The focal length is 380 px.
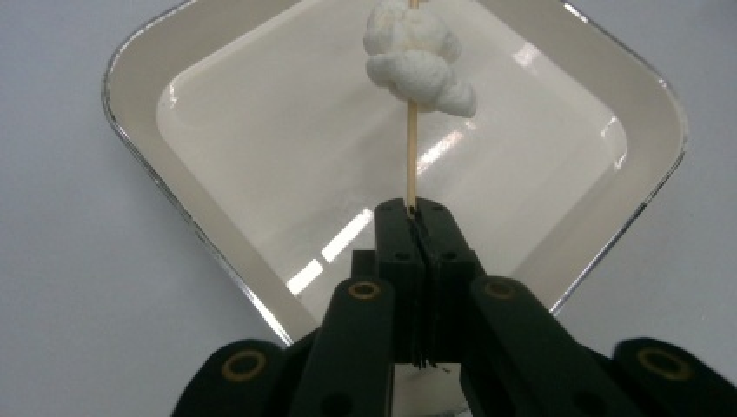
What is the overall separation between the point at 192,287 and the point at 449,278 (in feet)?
0.260

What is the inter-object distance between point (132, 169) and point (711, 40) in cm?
24.1

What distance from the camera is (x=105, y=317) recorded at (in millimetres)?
107

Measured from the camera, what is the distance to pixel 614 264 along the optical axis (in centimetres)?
12.4

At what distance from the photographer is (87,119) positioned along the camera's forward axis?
0.423 feet

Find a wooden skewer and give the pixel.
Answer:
(412, 160)

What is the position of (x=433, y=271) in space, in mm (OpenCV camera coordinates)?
(13, 12, 73)

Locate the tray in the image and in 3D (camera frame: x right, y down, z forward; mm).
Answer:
(139,131), at (-71, -24, 116)

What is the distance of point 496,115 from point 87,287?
0.477 ft

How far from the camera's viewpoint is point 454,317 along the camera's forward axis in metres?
0.073

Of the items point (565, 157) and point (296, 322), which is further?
point (565, 157)

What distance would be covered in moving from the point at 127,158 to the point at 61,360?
63 millimetres

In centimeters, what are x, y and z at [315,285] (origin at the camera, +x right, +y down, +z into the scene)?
(-1.5, 2.3, 11.3)

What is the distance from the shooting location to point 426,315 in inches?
2.98

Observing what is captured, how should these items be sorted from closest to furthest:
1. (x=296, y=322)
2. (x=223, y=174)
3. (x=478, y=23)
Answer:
(x=296, y=322), (x=223, y=174), (x=478, y=23)

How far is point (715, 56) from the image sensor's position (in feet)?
0.531

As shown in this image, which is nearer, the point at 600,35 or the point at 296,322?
the point at 296,322

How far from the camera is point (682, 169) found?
14.0 centimetres

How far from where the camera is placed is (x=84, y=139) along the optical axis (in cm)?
12.6
